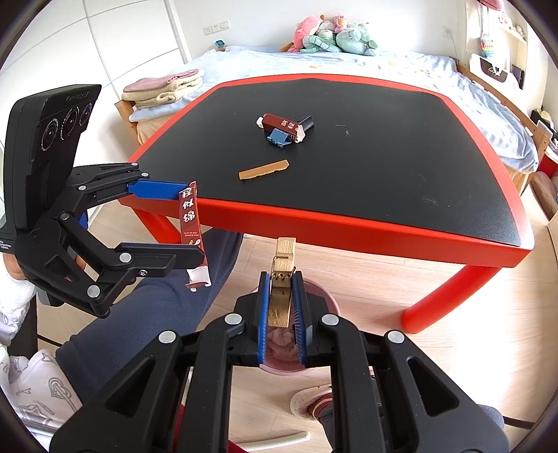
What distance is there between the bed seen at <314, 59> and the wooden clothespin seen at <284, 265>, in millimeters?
1216
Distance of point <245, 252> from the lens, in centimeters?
74.0
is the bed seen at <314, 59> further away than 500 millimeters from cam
yes
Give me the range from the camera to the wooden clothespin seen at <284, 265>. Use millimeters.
127
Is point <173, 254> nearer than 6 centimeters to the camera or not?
no
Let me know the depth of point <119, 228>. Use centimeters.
97.4
